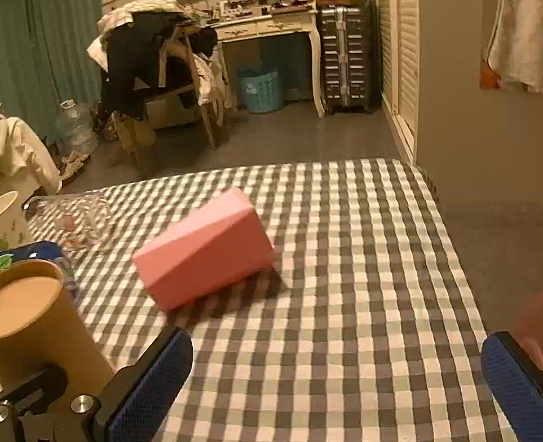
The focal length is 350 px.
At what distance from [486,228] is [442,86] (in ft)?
1.640

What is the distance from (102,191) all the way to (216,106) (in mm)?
1690

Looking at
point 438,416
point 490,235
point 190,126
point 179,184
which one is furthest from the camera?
point 190,126

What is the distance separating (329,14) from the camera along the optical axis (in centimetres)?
181.0

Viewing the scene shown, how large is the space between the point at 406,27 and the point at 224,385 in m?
1.524

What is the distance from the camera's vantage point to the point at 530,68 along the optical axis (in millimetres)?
760

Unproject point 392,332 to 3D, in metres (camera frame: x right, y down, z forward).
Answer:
(0.074, 0.069, 0.199)

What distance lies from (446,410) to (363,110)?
7.366 ft

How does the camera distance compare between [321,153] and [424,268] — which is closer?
[424,268]

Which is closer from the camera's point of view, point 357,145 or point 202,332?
point 202,332

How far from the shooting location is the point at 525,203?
3.522 ft

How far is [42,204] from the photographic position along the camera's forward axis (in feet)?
1.098

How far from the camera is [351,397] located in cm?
17.1

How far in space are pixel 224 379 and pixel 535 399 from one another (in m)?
0.176

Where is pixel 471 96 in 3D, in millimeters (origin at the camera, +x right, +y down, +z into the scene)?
(609, -403, 912)

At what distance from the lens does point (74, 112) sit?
2.319m

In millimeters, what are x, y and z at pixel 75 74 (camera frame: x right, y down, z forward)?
(-1989, -1406, 2813)

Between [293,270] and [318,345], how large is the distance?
76mm

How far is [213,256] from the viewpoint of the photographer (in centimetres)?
24.1

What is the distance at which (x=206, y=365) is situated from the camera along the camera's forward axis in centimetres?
20.8

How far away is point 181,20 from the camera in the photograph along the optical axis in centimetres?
149.0

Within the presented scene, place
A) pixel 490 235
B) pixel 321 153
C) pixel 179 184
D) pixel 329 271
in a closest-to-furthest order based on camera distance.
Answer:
pixel 329 271
pixel 179 184
pixel 490 235
pixel 321 153

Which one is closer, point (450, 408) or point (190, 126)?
point (450, 408)
